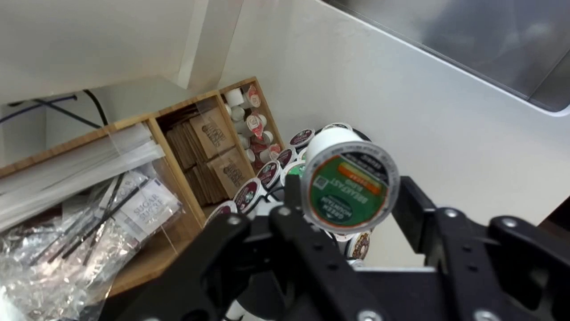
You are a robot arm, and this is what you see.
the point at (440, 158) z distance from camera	53 centimetres
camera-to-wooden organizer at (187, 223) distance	40 centimetres
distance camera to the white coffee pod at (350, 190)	16 centimetres
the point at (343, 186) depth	16 centimetres
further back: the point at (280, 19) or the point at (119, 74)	the point at (280, 19)
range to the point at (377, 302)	7 centimetres
